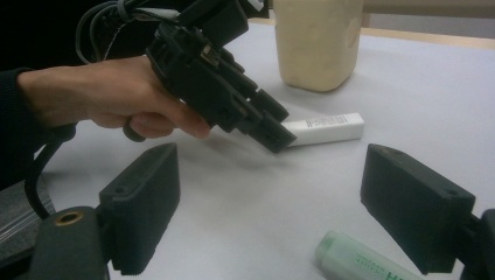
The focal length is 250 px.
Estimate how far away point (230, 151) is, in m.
0.265
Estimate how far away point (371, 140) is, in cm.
24.5
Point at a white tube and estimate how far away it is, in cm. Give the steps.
Pixel: (341, 127)
Endpoints: (322, 117), (325, 141)
Apparent span = √((325 - 322)² + (141 - 117)²) = 24 px
True span ≈ 2.4 cm
Distance = focal length · true span / apparent span = 250 · 2.4 / 24 = 25.0 cm
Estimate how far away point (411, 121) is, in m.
0.256
